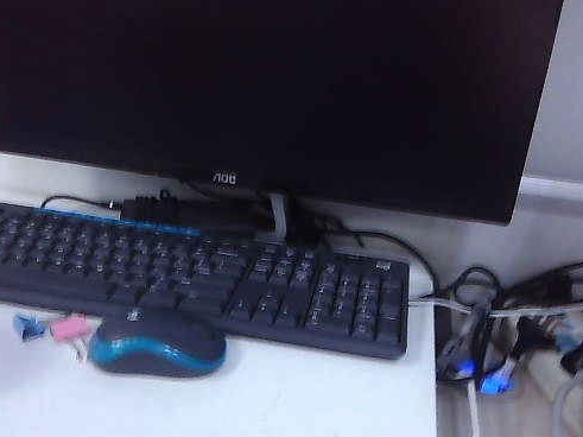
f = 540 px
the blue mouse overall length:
93 millimeters
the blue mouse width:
48 millimeters
